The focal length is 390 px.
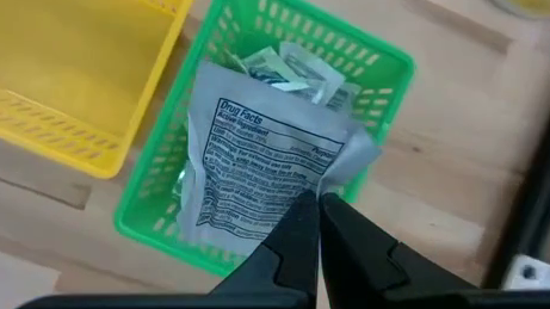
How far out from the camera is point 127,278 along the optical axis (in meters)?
0.267

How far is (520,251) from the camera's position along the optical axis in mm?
267

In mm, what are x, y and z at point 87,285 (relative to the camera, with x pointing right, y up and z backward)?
(-126, -88, -266)

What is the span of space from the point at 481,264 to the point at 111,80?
29.0 centimetres

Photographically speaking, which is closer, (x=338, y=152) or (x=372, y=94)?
(x=338, y=152)

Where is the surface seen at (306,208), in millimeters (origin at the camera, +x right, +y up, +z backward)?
(8, -13, -94)

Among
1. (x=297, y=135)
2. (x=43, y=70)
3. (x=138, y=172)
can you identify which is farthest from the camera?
(x=43, y=70)

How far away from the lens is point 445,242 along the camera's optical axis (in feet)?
0.911

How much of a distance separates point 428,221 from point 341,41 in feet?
0.478

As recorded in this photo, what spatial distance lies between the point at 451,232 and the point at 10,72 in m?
0.317

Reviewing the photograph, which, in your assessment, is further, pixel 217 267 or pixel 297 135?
pixel 217 267

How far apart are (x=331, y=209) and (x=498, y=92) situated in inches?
9.35

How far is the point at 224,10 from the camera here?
21.0cm

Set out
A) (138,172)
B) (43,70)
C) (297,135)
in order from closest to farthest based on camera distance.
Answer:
(297,135)
(138,172)
(43,70)

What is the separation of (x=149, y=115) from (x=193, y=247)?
95 mm

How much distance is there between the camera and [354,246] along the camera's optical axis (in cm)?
7.5

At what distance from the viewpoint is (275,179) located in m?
0.122

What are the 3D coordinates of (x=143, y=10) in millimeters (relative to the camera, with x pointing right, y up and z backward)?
(-84, 93, -251)

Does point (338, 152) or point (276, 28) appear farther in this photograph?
point (276, 28)

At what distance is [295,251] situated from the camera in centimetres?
7.2

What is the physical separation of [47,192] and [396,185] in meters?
0.237

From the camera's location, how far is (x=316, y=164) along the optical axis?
11.9 centimetres

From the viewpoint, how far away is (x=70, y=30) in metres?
0.252
